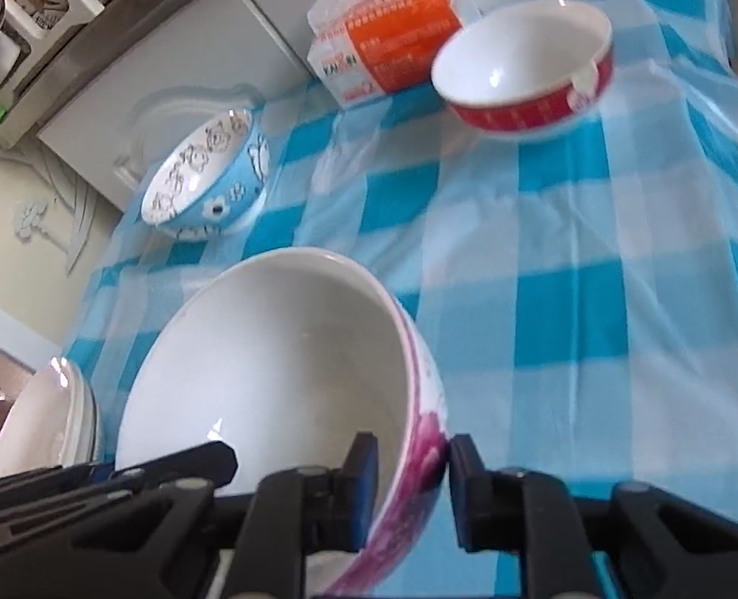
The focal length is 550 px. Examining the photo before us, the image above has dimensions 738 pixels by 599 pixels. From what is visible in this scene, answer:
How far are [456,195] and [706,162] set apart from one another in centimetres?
14.9

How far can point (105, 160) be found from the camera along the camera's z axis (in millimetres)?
679

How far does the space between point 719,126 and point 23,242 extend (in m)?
0.85

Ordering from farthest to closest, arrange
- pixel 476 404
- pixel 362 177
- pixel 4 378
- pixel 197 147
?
pixel 4 378 → pixel 197 147 → pixel 362 177 → pixel 476 404

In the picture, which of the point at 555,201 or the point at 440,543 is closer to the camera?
the point at 440,543

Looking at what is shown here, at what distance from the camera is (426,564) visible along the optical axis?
21.8 cm

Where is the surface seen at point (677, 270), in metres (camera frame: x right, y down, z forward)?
(0.143, -0.015, 0.228)

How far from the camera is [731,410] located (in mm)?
181

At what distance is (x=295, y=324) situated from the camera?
7.35 inches

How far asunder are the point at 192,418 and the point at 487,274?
0.17 m

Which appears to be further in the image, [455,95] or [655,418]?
[455,95]

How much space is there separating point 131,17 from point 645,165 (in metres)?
0.49

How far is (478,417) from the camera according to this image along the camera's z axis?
24.5 cm

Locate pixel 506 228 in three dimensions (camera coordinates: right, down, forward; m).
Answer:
(0.075, -0.040, 0.297)

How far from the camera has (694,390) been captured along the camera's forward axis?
195mm

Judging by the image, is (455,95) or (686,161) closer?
(686,161)

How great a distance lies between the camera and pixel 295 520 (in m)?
0.08

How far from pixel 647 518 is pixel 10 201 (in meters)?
0.87

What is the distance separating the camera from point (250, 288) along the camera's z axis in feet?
0.60

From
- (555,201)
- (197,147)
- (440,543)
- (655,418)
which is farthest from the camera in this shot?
(197,147)

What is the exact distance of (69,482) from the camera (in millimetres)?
185

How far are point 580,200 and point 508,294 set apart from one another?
0.222 feet

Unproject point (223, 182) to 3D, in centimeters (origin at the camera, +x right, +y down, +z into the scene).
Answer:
(-10.5, -8.3, 38.0)
